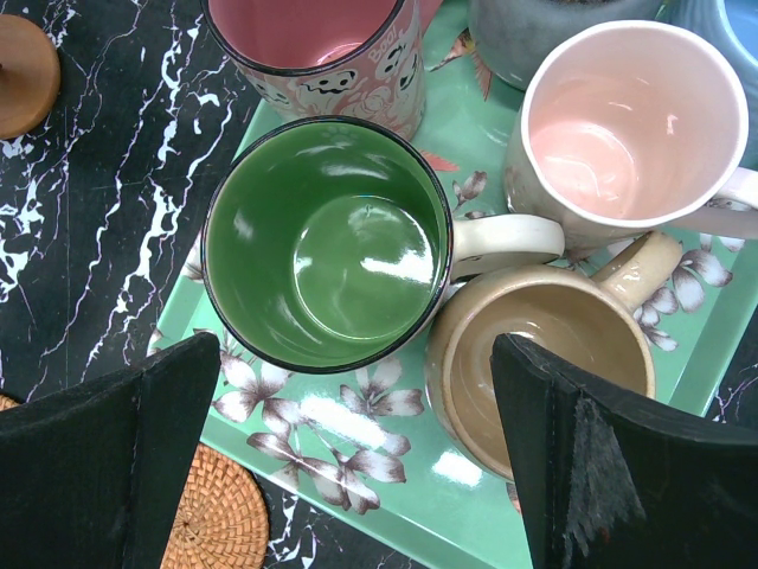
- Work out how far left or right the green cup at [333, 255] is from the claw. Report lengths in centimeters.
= 1.8 to the left
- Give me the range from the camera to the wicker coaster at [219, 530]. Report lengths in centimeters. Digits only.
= 29.2
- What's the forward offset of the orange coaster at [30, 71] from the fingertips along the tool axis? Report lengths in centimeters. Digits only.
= 25.0
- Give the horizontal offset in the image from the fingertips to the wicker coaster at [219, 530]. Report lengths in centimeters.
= 9.3 to the left
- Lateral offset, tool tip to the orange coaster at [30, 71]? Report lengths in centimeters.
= 23.6 to the left
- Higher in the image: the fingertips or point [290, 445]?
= the fingertips
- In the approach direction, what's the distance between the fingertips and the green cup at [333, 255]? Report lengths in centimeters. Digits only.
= 11.2
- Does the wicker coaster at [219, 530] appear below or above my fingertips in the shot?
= below
